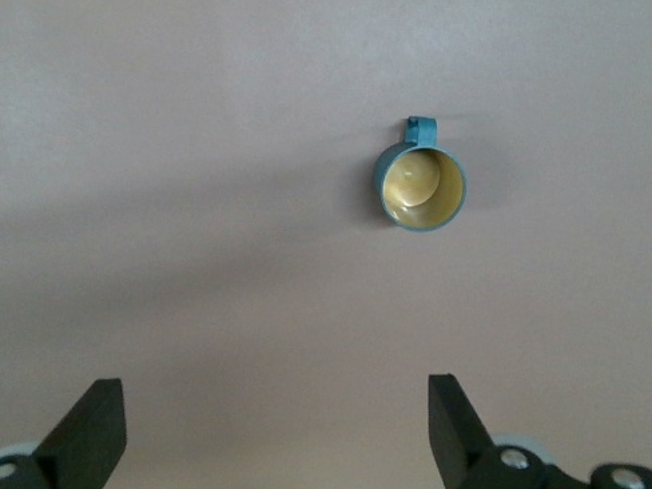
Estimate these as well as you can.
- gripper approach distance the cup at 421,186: 42.1 centimeters
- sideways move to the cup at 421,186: 13.7 centimeters right
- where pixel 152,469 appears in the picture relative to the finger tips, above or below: below
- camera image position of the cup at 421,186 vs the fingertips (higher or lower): higher
